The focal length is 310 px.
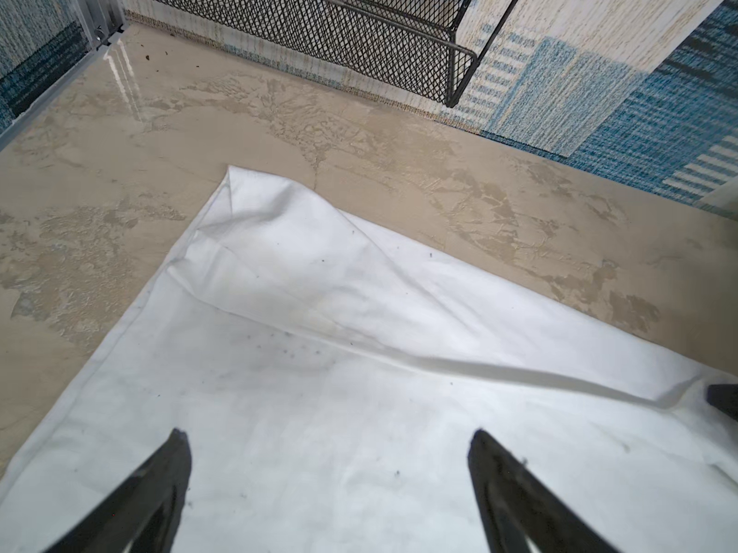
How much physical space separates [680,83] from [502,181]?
213 mm

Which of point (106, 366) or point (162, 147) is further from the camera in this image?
point (162, 147)

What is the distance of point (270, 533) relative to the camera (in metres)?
0.176

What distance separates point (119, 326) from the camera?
19.3 cm

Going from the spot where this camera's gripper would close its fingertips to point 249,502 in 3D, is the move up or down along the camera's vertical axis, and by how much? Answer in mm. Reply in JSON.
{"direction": "down", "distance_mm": 76}

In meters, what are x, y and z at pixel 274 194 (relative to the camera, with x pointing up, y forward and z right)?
(0.068, 0.264, -0.085)

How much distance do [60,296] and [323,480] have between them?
0.697ft

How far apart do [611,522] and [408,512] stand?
149mm

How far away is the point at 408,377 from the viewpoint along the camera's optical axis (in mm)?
242

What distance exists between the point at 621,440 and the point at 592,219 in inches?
9.24

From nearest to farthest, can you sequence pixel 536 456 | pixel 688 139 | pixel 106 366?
pixel 106 366, pixel 536 456, pixel 688 139

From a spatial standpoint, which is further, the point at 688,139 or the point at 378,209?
the point at 688,139

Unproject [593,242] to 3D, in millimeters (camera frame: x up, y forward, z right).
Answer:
(38, 386, 251)

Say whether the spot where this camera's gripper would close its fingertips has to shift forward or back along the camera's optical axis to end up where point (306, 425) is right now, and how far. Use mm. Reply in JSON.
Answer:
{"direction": "forward", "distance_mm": 111}

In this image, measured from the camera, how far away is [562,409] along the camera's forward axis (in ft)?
0.892

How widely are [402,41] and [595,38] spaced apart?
252 millimetres

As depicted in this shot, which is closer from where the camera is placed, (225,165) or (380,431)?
(380,431)

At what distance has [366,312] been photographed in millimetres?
256

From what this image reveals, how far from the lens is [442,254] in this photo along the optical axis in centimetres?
30.8

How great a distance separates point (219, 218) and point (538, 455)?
11.81 inches

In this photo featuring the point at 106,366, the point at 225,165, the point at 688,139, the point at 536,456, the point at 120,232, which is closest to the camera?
the point at 106,366

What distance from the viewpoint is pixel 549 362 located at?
0.289m

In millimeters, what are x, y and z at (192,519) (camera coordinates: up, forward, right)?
(-128, 166, -100)

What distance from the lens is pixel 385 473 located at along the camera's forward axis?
209 mm

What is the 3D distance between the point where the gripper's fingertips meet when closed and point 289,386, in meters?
0.128

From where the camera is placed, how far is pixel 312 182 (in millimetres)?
301

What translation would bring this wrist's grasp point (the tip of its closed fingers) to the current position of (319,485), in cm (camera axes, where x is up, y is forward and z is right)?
(-7.3, 10.0, -1.9)
